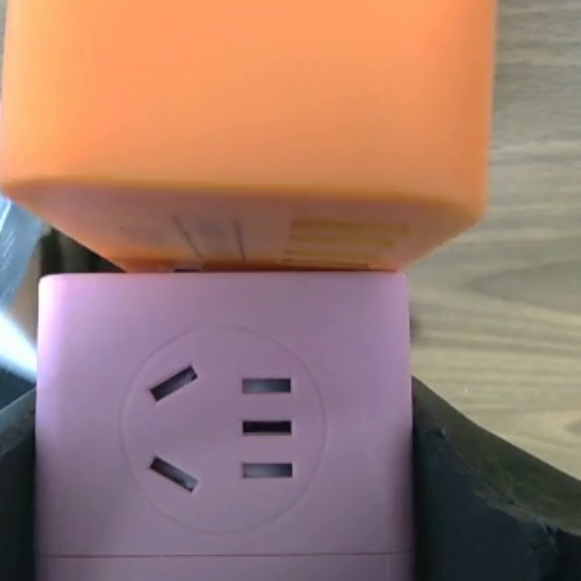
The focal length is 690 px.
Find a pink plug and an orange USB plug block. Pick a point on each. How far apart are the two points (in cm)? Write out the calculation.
Pink plug: at (224, 417), depth ≈ 10.3 cm
Orange USB plug block: at (251, 49), depth ≈ 7.1 cm
Offset in the image plane ≈ 4.4 cm
Depth offset = 10.3 - 7.1 = 3.2 cm
Distance = √(offset in the image plane² + depth offset²) = √(4.4² + 3.2²) = 5.4 cm
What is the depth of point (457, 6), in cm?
7.3
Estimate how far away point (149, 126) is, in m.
0.071
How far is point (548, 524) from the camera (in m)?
0.065
